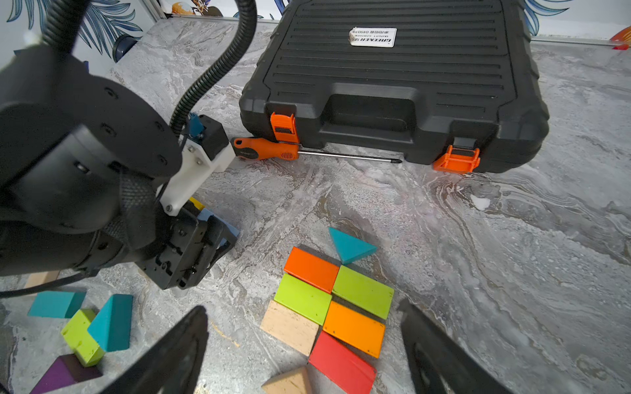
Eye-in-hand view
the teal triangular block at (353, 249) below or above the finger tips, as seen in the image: above
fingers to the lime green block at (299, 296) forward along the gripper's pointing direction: 11.0 cm
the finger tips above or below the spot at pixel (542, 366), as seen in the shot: above
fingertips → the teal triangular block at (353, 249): 16.0 cm
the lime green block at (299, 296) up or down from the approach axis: down
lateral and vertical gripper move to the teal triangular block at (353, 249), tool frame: right by 5.2 cm, down by 7.5 cm
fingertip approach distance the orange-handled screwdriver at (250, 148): 26.1 cm
